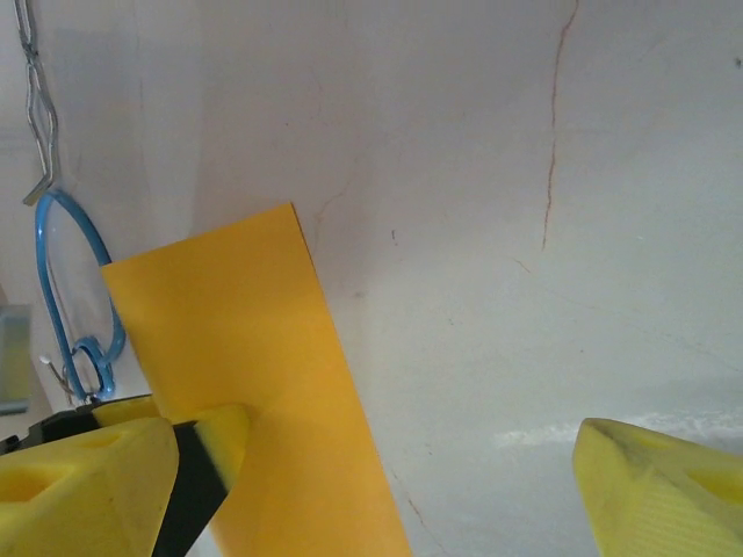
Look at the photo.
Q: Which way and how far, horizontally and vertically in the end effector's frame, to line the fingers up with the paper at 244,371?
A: It's 6.5 cm left and 7.1 cm down.
